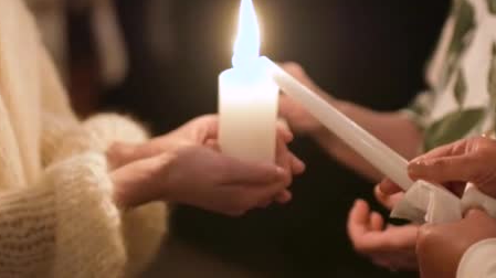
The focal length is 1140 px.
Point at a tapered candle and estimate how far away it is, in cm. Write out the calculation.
Location: (344, 127)
Edge pixels: (260, 59), (412, 183)
Apparent size = √((412 − 260)² + (183 − 59)²) = 196 px
Physical size ≈ 19.0 cm
Depth = focal length × physical size ÷ apparent size = 1140 × 19.0 ÷ 196 = 110.5 cm
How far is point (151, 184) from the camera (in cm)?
118.5
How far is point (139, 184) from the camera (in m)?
1.185
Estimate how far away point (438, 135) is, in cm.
142.6
